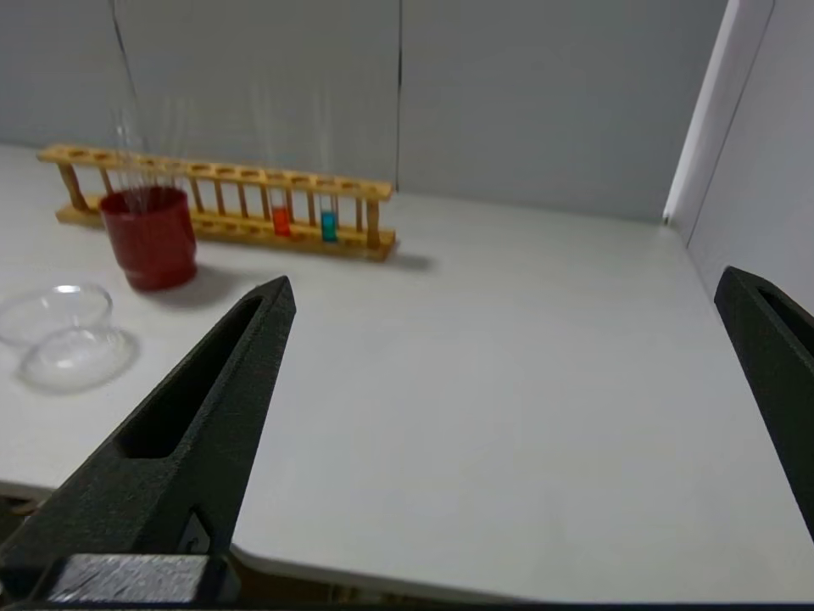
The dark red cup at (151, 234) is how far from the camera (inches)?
21 inches
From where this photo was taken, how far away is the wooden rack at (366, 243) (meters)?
0.67 meters
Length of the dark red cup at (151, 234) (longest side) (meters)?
0.11 meters
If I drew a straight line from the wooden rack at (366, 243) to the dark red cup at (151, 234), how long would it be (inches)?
9 inches
